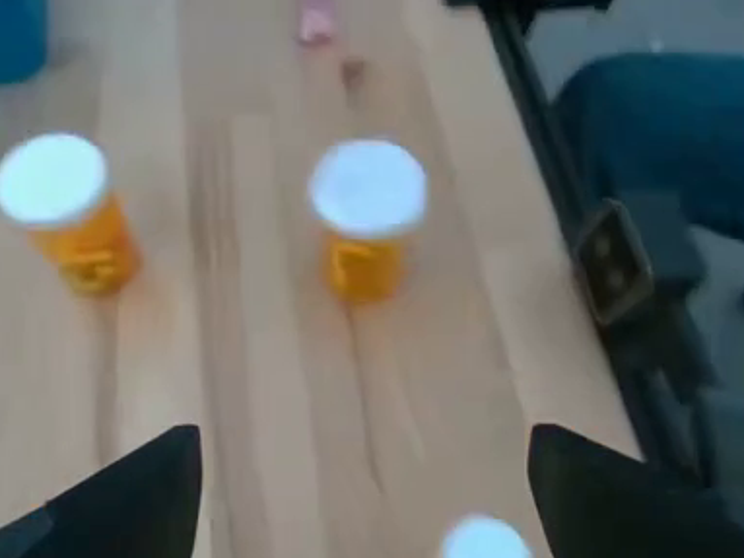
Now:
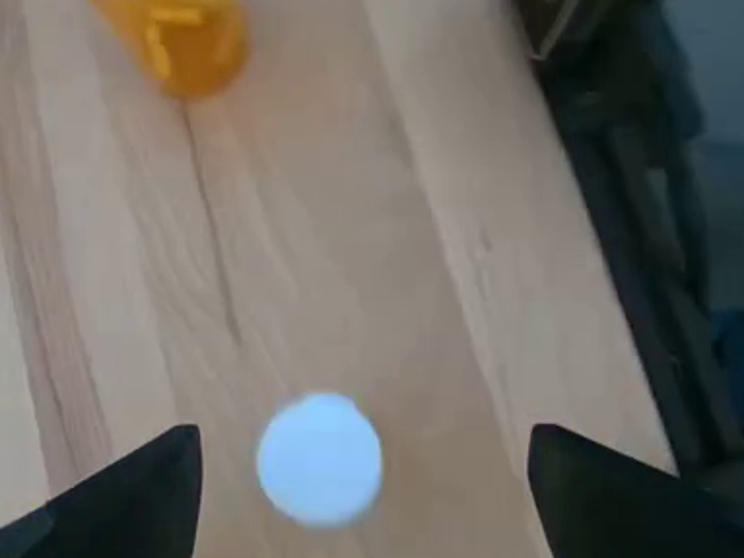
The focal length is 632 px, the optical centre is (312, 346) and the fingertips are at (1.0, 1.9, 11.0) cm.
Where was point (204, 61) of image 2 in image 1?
[370, 282]
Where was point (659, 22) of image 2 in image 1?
[685, 312]
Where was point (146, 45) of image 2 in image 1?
[331, 264]
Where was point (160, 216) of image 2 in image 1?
[324, 379]
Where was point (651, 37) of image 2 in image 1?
[681, 323]
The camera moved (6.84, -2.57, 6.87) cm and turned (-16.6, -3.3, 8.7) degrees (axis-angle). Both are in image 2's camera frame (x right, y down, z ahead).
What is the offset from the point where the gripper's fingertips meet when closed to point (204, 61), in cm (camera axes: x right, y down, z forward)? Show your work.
Same point in image 1: (370, 282)
Lens distortion: small
Without the rotation = (370, 282) rotated by (16.6, 3.3, -8.7) degrees = (387, 73)
Disparity in x = 387 - 204 = 183 px
Pixels from centre = 387 - 312 = 75 px
Depth = (focal length × move right - pixels from centre × move ahead) / disparity = (632 × 6.84 - 75 × 6.87) / 183 = (4322.88 - 515.25) / 183 = 3807.63 / 183 = 20.8 cm
Right of the camera = (x - centre x) × depth / focal length = (204 - 312) × 20.8 / 632 = -3.6 cm
Down from the camera = (y - centre y) × depth / focal length = (61 - 346) × 20.8 / 632 = -9.4 cm
From the fingertips = (right, down, depth) - fingertips = (-3.6, -9.4, 20.8) - (1.0, 1.9, 11.0) = (-4.6, -11.3, 9.8) cm
Between the fingers? no
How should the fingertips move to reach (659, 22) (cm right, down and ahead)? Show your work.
Same point in image 1: (685, 312)
Lens distortion: small
Without the rotation = (685, 312) rotated by (16.6, 3.3, -8.7) degrees = (742, 48)
Disparity in x = 742 - 659 = 83 px
Pixels from centre = 742 - 312 = 430 px
Depth = (focal length × move right - pixels from centre × move ahead) / disparity = (632 × 6.84 - 430 × 6.87) / 83 = (4322.88 - 2954.1) / 83 = 1368.78 / 83 = 16.5 cm
Right of the camera ≈ 9.2 cm
Down from the camera ≈ -8.6 cm
From the fingertips = (right, down, depth) - fingertips = (9.2, -8.6, 16.5) - (1.0, 1.9, 11.0) = (8.2, -10.5, 5.5) cm
Between the fingers? no
